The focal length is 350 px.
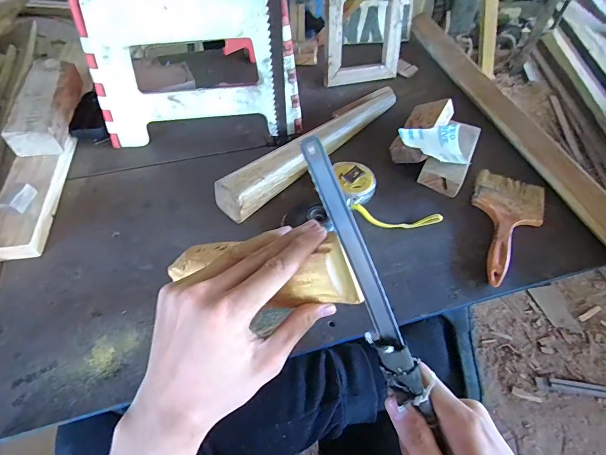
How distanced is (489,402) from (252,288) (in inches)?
43.53

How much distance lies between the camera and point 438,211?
482 mm

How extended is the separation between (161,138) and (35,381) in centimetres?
37.4

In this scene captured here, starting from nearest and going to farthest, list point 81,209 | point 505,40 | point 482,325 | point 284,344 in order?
point 284,344 < point 81,209 < point 482,325 < point 505,40

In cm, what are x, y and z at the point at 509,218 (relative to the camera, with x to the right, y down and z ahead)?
(27.3, -1.1, 46.6)

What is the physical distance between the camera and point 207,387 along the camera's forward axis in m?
0.217

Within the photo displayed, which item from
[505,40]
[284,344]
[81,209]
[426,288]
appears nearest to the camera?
[284,344]

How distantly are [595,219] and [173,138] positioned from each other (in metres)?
0.614

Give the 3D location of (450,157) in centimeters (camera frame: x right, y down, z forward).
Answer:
(20.8, -9.8, 49.7)

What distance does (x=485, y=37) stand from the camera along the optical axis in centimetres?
123.1

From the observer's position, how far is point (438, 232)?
46.5cm

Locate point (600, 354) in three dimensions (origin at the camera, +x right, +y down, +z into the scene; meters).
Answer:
(0.934, 0.397, 1.109)

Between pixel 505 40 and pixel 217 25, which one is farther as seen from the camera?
pixel 505 40

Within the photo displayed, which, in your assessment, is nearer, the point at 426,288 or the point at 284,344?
the point at 284,344

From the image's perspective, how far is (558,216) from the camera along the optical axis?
485 mm

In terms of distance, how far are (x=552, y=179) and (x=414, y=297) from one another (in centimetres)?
29.2

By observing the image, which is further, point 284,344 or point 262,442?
point 262,442

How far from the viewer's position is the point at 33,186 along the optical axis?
45.7 cm

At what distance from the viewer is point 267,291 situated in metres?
0.222

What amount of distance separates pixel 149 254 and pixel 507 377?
111.4 centimetres

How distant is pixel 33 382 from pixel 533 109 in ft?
8.304

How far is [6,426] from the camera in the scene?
1.037ft

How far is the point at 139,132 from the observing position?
0.528 m
